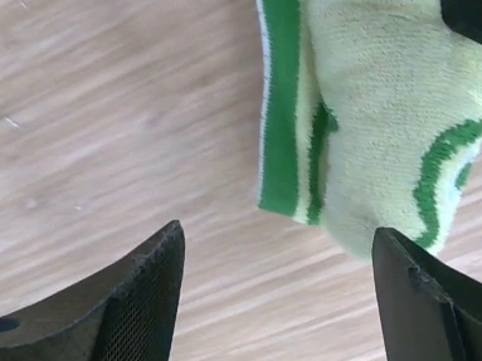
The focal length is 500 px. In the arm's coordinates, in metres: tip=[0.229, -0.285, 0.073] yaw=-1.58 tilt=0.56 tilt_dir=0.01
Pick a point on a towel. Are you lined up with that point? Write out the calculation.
Towel: pixel (381, 99)
Going straight down, the gripper lands at: (285, 197)
Error right in the image ≈ 0.031 m
Error up in the image ≈ 0.038 m
Image right, in the arm's axes = (cos(yaw), sin(yaw)) = (cos(-1.58), sin(-1.58)) = (-0.009, -1.000)
Image up, in the arm's axes = (-sin(yaw), cos(yaw)) = (1.000, -0.009)
Move = error right · image right + error up · image up = 0.031 · (-0.009, -1.000) + 0.038 · (1.000, -0.009) = (0.038, -0.031) m
Target = tip + move = (0.229, -0.285) + (0.038, -0.031) = (0.267, -0.316) m
Length of the move = √(0.038² + (-0.031)²) = 0.049 m
Lined up (within 0.02 m)? 0.049 ≥ 0.02, so no
